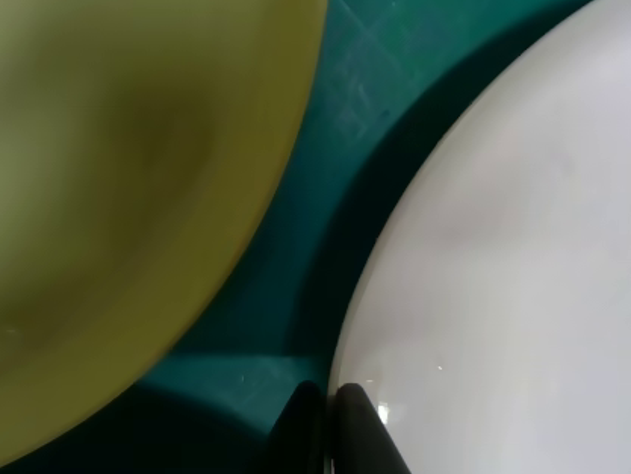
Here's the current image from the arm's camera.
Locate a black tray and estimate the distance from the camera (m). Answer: I don't see a black tray.
What's the length of the vector from the spot at pixel (x=495, y=246) to the spot at pixel (x=179, y=302)? Answer in a sentence. Answer: The spot at pixel (x=179, y=302) lies at a distance from the spot at pixel (x=495, y=246) of about 0.066 m.
Find the depth of the white plate seen at (x=599, y=232). Answer in a sentence. Answer: The image puts the white plate seen at (x=599, y=232) at a depth of 0.109 m.
How far is the spot at pixel (x=99, y=459) located from the spot at pixel (x=548, y=43)? Answer in a sentence. Answer: Measured in 3D, the distance from the spot at pixel (x=99, y=459) to the spot at pixel (x=548, y=43) is 0.127 m.
